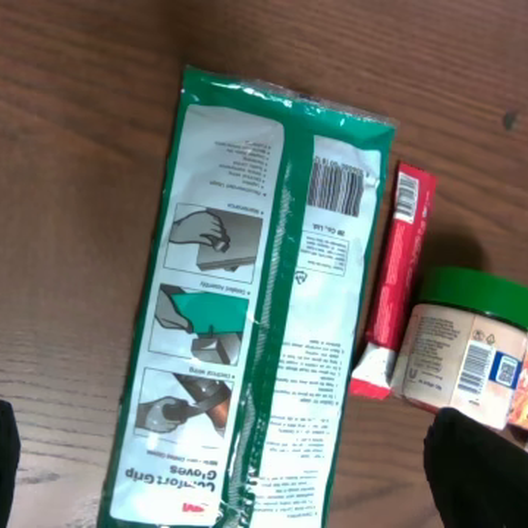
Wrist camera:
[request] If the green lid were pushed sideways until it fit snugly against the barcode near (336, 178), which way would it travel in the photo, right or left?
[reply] left
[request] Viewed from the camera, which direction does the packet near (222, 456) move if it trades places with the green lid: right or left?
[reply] right
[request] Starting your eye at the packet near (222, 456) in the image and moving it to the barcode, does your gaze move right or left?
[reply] right
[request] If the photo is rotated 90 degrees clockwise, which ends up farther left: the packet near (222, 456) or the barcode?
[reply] the packet
